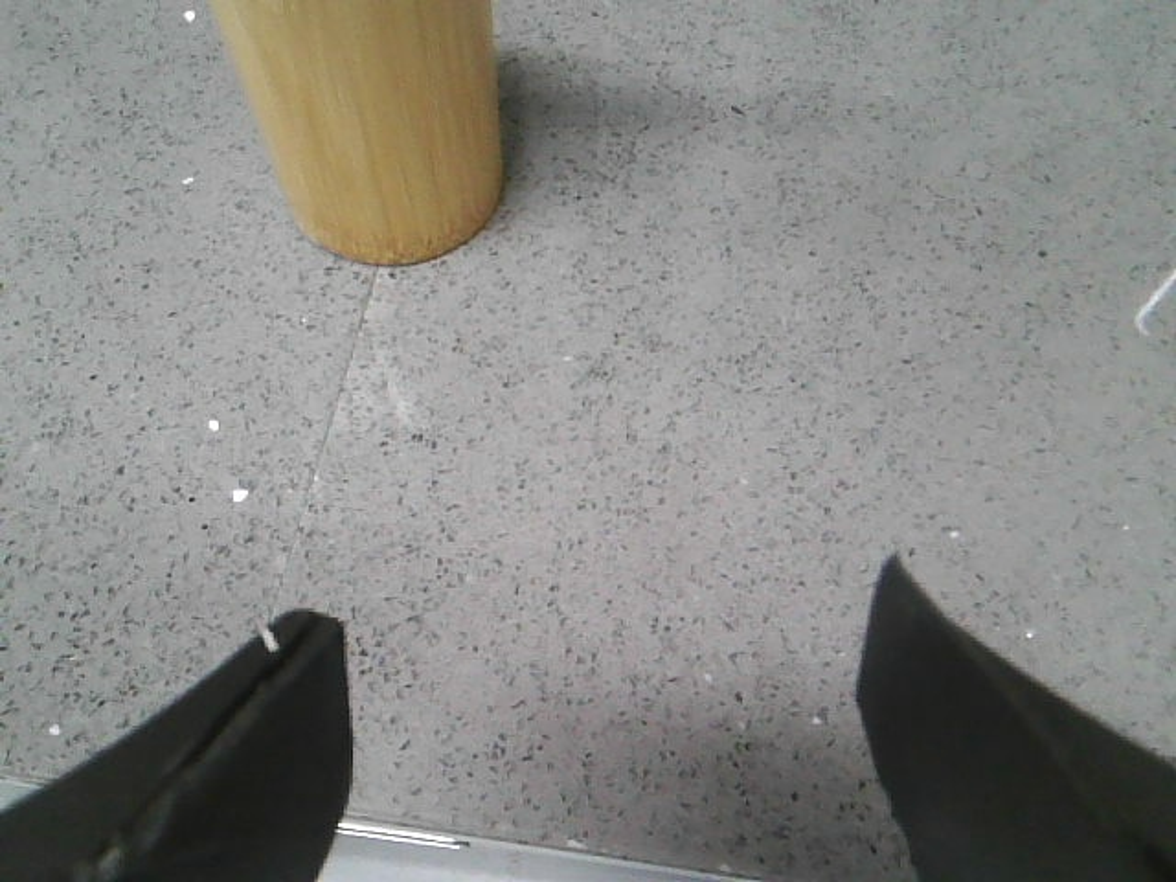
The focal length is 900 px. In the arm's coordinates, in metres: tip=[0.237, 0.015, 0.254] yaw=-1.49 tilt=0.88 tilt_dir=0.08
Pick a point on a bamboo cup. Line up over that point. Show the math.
Bamboo cup: pixel (370, 120)
Spot straight below the gripper: (607, 811)
Error right in the picture ≈ -0.065 m
Error up in the picture ≈ 0.180 m
Picture right, in the arm's axes = (cos(yaw), sin(yaw)) = (cos(-1.49), sin(-1.49)) = (0.081, -0.997)
Picture up, in the arm's axes = (-sin(yaw), cos(yaw)) = (0.997, 0.081)
Move = error right · picture right + error up · picture up = -0.065 · (0.081, -0.997) + 0.180 · (0.997, 0.081) = (0.174, 0.079) m
New position = tip + move = (0.237, 0.015) + (0.174, 0.079) = (0.411, 0.094) m
Distance to move = √(0.174² + 0.079²) = 0.191 m
Lined up before the move (within 0.02 m)? 0.191 ≥ 0.02, so no
